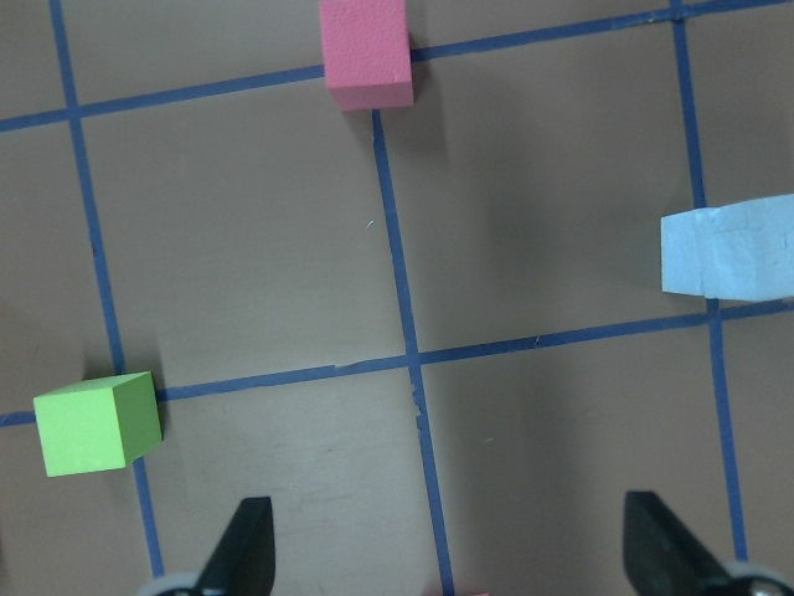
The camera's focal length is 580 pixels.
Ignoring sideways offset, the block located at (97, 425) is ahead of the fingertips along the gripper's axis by 25.4 cm.
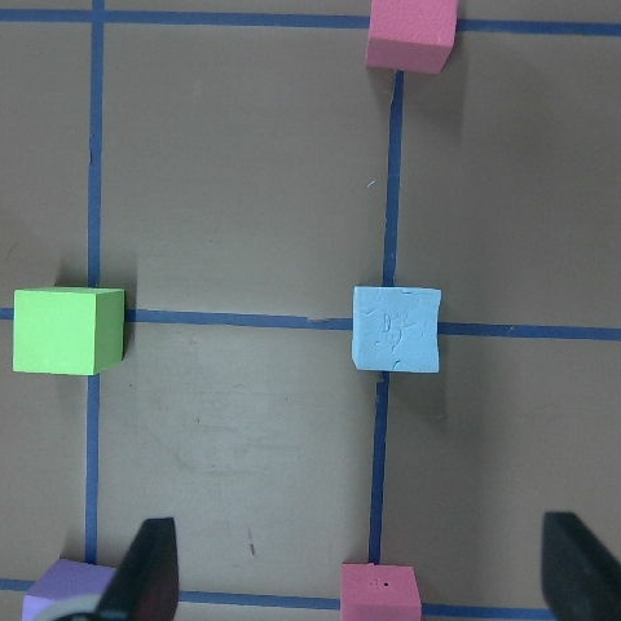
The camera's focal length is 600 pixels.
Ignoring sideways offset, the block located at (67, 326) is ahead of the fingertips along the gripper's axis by 27.8 cm.
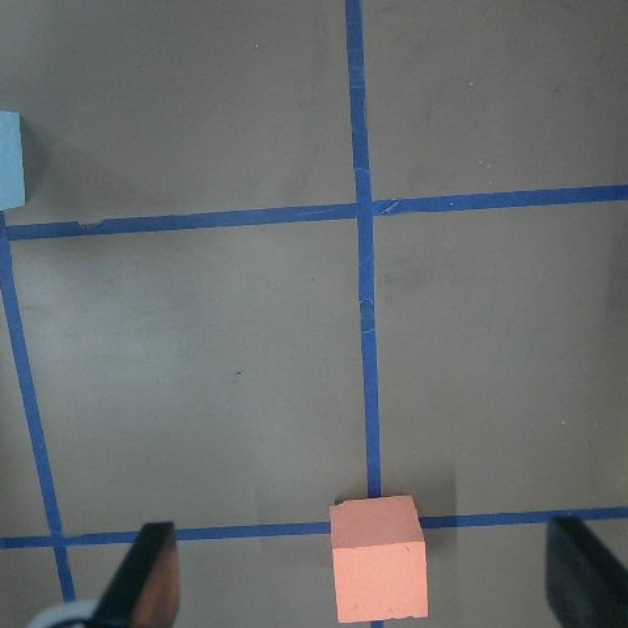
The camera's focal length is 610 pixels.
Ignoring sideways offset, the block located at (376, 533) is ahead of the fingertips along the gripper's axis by 24.2 cm.
